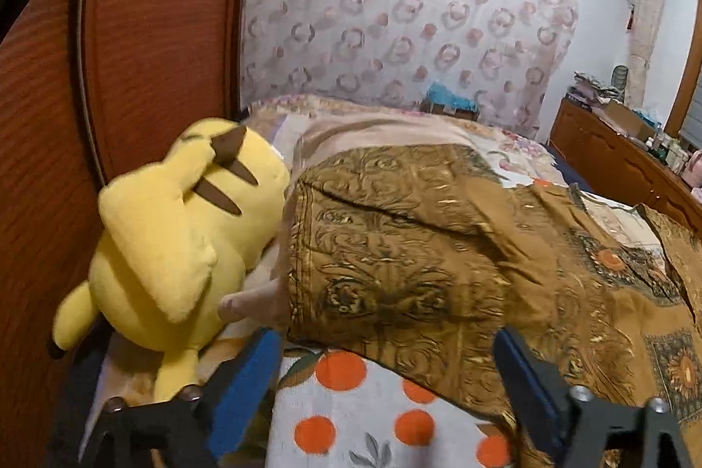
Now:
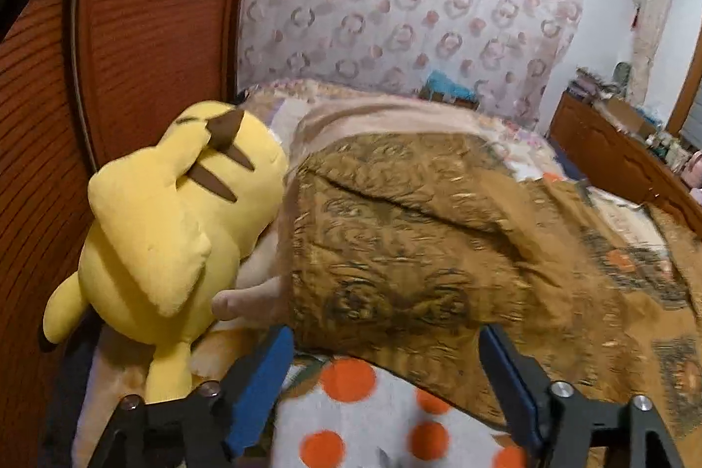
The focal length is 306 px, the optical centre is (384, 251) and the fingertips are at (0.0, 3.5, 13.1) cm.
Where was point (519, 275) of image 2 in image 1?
[499, 273]
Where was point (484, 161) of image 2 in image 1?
[471, 169]
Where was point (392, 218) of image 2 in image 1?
[381, 225]
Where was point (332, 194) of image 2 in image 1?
[326, 205]
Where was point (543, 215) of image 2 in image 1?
[532, 219]
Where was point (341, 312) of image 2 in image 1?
[332, 307]
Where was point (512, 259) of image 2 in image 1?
[494, 259]
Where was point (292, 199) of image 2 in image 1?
[291, 210]
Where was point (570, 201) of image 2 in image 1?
[561, 205]
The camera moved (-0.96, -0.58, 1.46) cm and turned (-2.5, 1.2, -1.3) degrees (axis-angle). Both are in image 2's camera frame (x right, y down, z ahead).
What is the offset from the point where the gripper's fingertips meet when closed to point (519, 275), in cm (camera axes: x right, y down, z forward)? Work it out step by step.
Same point in image 1: (499, 273)
Lens distortion: too large to triangulate
Estimated depth ≈ 15.2 cm
Right of the camera ≈ 7.2 cm
Down from the camera ≈ 1.3 cm
From the fingertips = (right, down, depth) - fingertips = (7.2, 1.3, 15.2) - (0.0, 3.5, 13.1) = (7.2, -2.2, 2.1) cm
Between the fingers? no
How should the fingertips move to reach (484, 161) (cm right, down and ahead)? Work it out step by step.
Same point in image 1: (471, 169)
Lens distortion: too large to triangulate
Estimated depth ≈ 21.5 cm
Right of the camera ≈ 7.5 cm
Down from the camera ≈ -6.8 cm
From the fingertips = (right, down, depth) - fingertips = (7.5, -6.8, 21.5) - (0.0, 3.5, 13.1) = (7.5, -10.3, 8.4) cm
Between the fingers? no
